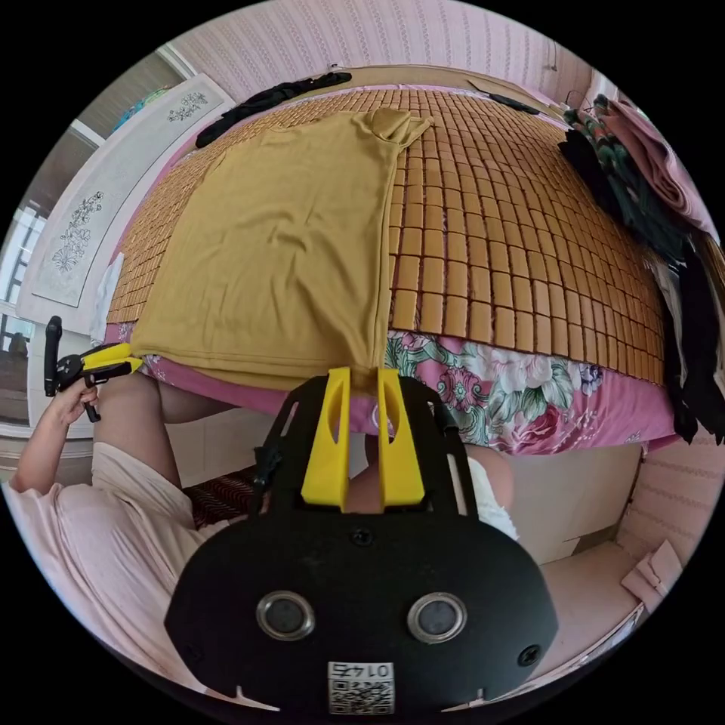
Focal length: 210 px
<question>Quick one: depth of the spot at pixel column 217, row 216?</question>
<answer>0.250 m</answer>
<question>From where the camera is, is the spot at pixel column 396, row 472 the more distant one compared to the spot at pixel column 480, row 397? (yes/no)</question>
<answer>No</answer>
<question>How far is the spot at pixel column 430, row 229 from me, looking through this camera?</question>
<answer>0.197 m</answer>
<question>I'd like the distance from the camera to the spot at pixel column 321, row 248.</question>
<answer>0.201 m</answer>
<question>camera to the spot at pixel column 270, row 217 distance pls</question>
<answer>0.226 m</answer>
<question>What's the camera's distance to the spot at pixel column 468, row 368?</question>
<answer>0.184 m</answer>
